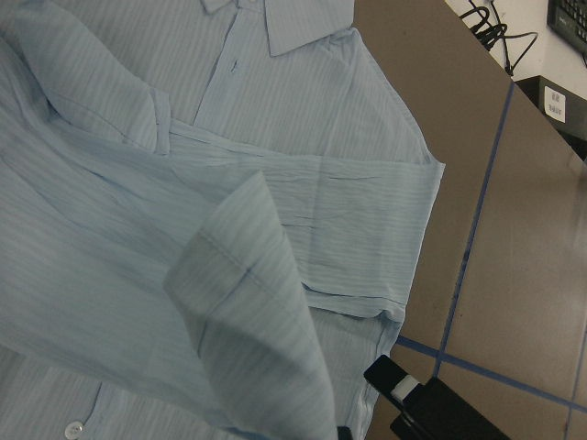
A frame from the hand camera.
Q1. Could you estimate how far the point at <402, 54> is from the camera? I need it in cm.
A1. 48.3

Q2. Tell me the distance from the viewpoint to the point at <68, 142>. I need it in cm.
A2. 28.1

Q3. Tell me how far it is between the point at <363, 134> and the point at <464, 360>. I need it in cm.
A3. 33.3

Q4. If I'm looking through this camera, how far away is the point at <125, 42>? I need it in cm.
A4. 31.3

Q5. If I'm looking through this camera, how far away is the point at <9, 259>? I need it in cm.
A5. 26.1

